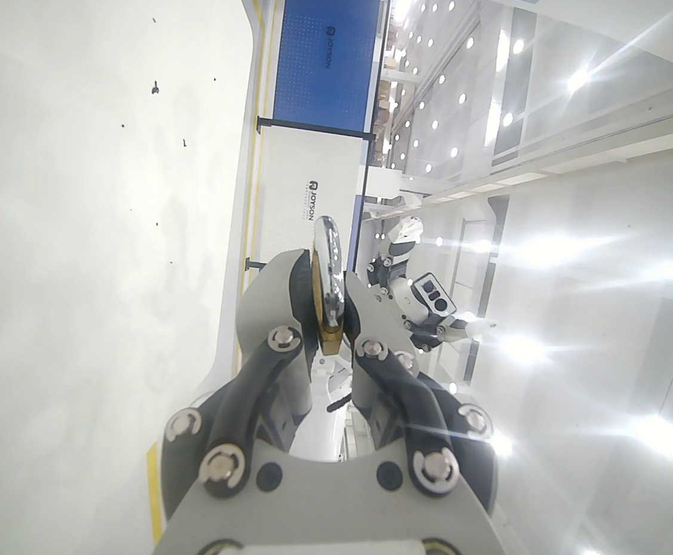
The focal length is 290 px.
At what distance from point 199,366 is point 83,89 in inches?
16.05

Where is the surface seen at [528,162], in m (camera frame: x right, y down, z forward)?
(2.631, -1.577, 3.802)

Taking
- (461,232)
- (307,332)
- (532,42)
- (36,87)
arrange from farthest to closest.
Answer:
(461,232), (532,42), (36,87), (307,332)

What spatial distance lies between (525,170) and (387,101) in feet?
13.296

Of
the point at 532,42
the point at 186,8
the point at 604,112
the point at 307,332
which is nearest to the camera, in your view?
the point at 307,332

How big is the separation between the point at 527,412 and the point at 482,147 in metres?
4.188

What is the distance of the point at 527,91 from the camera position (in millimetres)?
3942

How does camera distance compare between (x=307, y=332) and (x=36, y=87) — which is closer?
(x=307, y=332)

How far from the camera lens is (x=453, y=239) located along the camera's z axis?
18.142 feet

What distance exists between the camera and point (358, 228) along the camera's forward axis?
309.5 centimetres

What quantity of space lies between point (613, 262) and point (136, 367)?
4486 millimetres

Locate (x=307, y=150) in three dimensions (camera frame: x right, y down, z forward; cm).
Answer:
(-28.3, -126.0, 281.3)

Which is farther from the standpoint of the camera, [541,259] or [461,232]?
[461,232]

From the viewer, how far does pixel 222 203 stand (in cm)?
45.8

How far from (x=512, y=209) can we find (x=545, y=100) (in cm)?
152.0

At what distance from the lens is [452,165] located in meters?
5.435

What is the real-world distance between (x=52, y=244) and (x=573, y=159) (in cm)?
453.2

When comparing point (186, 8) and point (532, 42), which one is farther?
point (532, 42)

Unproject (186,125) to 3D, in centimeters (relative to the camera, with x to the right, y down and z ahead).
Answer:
(-16.6, -16.8, 30.9)

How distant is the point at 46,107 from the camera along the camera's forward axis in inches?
5.78

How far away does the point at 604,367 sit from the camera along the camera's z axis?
3166mm

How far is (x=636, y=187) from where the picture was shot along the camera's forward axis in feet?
9.694

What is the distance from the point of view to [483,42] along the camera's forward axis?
4.578 metres
